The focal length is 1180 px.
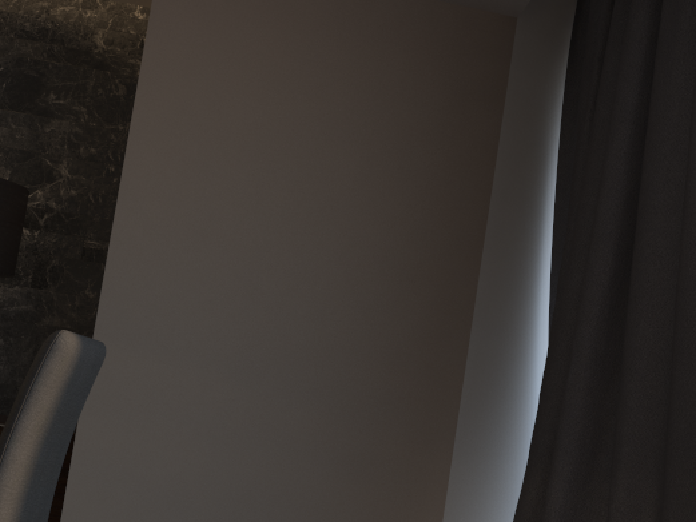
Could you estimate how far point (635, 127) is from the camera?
3517 millimetres

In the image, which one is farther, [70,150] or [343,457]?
[70,150]

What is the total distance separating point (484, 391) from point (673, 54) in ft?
5.06

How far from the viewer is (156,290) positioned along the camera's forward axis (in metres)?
4.27

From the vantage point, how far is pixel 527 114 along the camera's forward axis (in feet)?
14.7

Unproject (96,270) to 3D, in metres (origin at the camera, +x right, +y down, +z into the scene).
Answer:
(-1.08, 0.05, 5.23)

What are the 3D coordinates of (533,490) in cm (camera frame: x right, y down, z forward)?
(58, 71, 358)

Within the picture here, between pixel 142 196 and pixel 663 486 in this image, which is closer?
pixel 663 486

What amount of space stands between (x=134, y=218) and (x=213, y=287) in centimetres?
37

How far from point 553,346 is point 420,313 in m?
0.76

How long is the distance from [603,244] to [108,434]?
188 centimetres

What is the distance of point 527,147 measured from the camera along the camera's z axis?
4466mm

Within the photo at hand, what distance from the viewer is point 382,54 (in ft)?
14.6

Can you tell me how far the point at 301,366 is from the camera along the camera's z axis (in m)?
4.28

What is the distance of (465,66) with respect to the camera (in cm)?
448

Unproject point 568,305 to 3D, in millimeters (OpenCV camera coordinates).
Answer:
(704, 140, 3702)

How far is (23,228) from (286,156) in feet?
4.89

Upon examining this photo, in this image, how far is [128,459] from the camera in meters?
4.19

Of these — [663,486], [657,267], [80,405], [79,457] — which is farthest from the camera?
[79,457]

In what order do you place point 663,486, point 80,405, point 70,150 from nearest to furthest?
point 80,405 → point 663,486 → point 70,150

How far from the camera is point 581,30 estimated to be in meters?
4.53

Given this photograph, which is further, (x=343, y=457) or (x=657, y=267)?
(x=343, y=457)

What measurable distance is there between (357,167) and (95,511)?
1.55 metres
